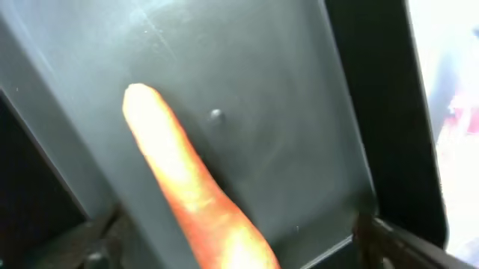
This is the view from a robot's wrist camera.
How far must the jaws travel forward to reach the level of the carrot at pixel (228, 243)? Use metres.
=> 0.008 m
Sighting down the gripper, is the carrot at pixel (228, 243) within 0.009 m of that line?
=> no
